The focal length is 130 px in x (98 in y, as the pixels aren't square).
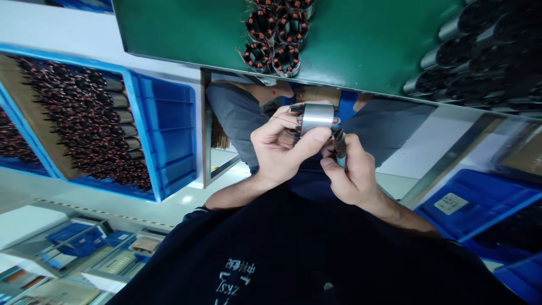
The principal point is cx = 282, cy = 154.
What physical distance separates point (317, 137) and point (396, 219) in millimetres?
262

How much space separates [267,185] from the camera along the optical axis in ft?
0.639

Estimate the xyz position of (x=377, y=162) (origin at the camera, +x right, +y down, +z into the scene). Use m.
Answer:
(0.296, 0.033, 0.413)

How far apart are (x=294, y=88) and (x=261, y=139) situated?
36.61 inches

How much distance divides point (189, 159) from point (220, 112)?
0.919 feet

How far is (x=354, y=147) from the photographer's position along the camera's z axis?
15.7 centimetres

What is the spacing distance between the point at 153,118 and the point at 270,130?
34.2cm

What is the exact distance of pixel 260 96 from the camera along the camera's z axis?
54.4 cm

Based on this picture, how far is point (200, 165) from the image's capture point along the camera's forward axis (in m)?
0.544

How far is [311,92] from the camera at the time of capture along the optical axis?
893mm

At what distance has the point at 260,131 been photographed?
158 millimetres

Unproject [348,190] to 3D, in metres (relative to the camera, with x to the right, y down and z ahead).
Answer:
(0.083, 0.061, 0.166)

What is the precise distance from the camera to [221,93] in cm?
38.0

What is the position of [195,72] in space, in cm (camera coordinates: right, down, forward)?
(-24.1, -30.5, 37.0)

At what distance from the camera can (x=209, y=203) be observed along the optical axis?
310 mm

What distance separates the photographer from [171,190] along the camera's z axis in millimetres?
474

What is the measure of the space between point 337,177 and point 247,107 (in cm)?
38.5

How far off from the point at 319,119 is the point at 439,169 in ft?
2.077
